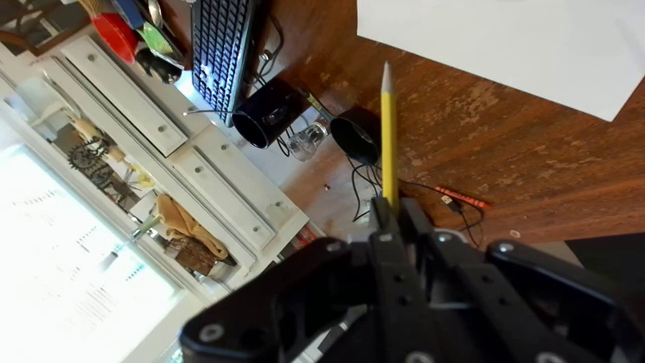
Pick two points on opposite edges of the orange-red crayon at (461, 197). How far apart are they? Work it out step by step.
True size ≈ 8.3 cm
Opposite edges: (434, 188), (491, 207)
Size in pixels = sqrt((491 - 434)^2 + (207 - 188)^2) = 60 px
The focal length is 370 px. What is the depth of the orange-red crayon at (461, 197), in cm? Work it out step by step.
Distance = focal length * true size / size in pixels = 370 * 8.3 / 60 = 51.2 cm
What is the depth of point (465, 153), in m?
0.467
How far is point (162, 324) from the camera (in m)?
2.039
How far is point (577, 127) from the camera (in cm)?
35.2
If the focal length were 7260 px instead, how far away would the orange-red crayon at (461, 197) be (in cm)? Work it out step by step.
Distance = focal length * true size / size in pixels = 7260 * 8.3 / 60 = 1004.3 cm
